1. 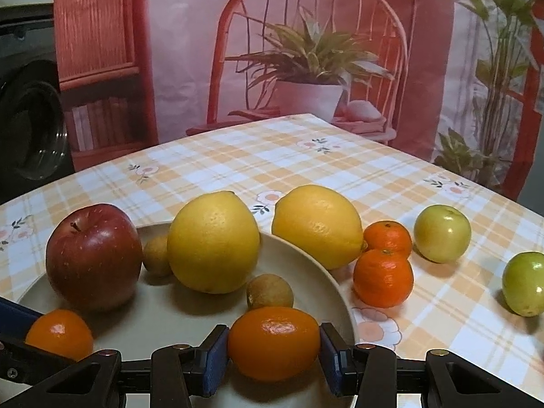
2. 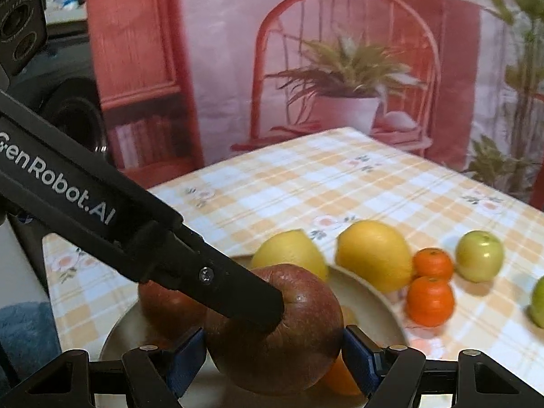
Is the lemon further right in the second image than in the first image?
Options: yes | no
yes
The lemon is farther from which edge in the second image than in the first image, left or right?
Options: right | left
left
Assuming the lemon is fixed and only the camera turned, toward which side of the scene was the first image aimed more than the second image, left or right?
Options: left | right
right
